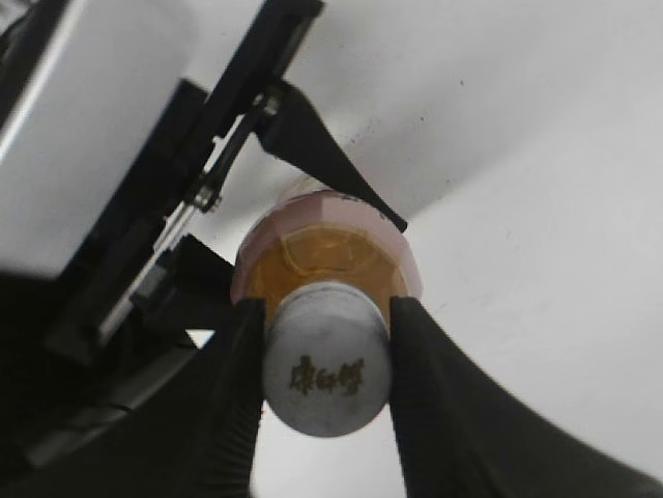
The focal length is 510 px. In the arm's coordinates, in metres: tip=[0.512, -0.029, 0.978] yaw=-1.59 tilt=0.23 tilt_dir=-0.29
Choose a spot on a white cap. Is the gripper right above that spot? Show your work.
White cap: at (326, 358)
Going straight down, the gripper lands at: (329, 337)
Error right in the image: about -0.002 m
Error up in the image: about 0.002 m
Image right, in the arm's axes = (cos(yaw), sin(yaw)) = (cos(-1.59), sin(-1.59)) = (-0.019, -1.000)
Image up, in the arm's axes = (-sin(yaw), cos(yaw)) = (1.000, -0.019)
Move = error right * image right + error up * image up = -0.002 * (-0.019, -1.000) + 0.002 * (1.000, -0.019) = (0.002, 0.002) m
Target = tip + move = (0.512, -0.029) + (0.002, 0.002) = (0.514, -0.027) m
Distance to move = sqrt(0.002^2 + 0.002^2) = 0.003 m
Lined up (within 0.02 m)? 0.003 < 0.02, so yes
